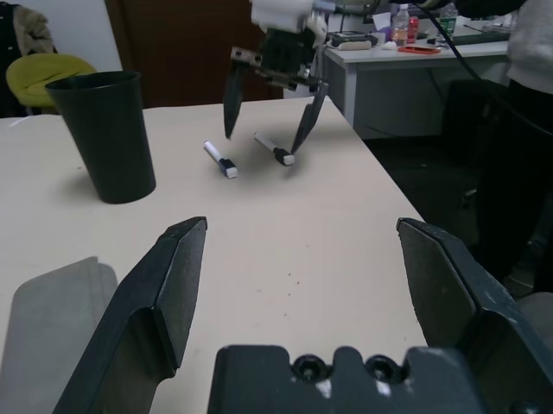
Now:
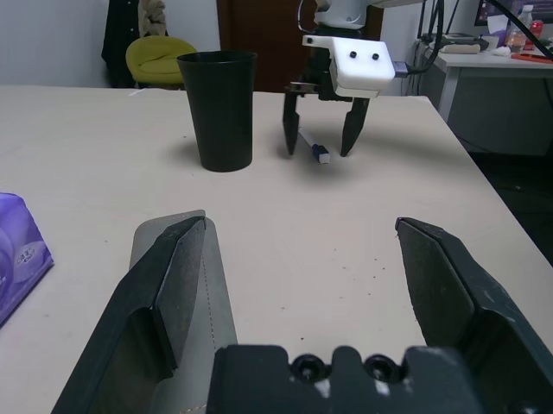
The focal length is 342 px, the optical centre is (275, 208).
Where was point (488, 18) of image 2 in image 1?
[374, 16]
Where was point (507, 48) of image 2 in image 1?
[393, 43]
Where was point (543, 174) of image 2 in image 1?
[441, 151]
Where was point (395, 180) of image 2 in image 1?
[303, 185]
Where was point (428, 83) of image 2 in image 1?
[332, 80]
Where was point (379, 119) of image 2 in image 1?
[284, 123]
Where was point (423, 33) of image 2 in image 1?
hidden
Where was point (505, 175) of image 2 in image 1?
[411, 156]
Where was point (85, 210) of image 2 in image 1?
out of view
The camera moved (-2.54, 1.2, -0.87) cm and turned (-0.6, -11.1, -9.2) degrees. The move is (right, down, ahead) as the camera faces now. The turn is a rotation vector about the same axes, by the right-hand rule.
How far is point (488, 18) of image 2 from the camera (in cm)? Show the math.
In image 1: (374, 16)
Lens distortion: small
Corrected for the turn = (374, 16) rotated by (0.6, 11.1, 9.2) degrees = (486, 19)
Disparity in x = 486 - 488 = -2 px, too small to triangulate
Depth by eye ≈ 156.9 cm
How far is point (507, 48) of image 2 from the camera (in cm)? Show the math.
In image 1: (393, 43)
Lens distortion: small
Corrected for the turn = (393, 43) rotated by (0.6, 11.1, 9.2) degrees = (503, 50)
Disparity in x = 503 - 507 = -4 px, too small to triangulate
Depth by eye ≈ 145.9 cm
